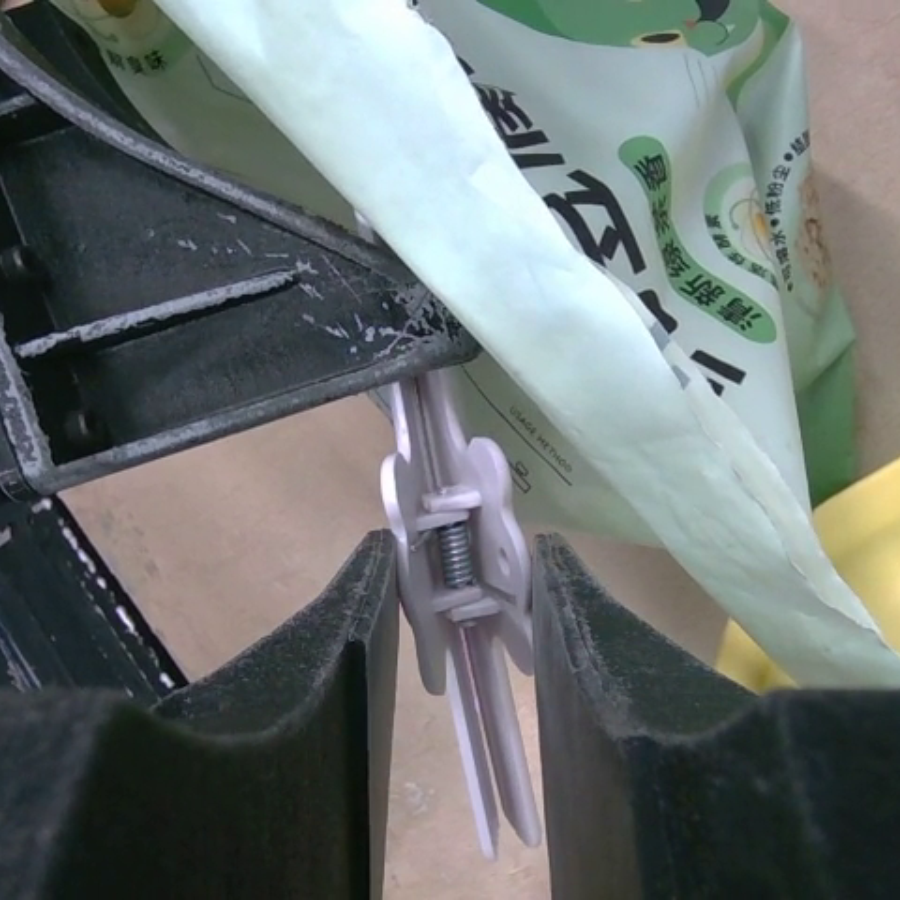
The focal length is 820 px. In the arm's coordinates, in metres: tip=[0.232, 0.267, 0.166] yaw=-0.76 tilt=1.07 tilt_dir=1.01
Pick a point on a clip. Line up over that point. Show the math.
Clip: pixel (447, 473)
Going straight down, the gripper lands at: (467, 546)
Gap right in the image: about -0.001 m
Gap up in the image: about 0.013 m
Image right, in the arm's axes = (cos(yaw), sin(yaw)) = (cos(-0.76), sin(-0.76)) = (0.725, -0.689)
Image up, in the arm's axes = (-sin(yaw), cos(yaw)) = (0.689, 0.725)
Move = gap right * image right + gap up * image up = -0.001 * (0.725, -0.689) + 0.013 * (0.689, 0.725) = (0.008, 0.010) m
New position = tip + move = (0.232, 0.267) + (0.008, 0.010) = (0.240, 0.277) m
Distance to move = sqrt(0.008^2 + 0.010^2) = 0.013 m
Already lined up (within 0.02 m)? 0.013 < 0.02, so yes
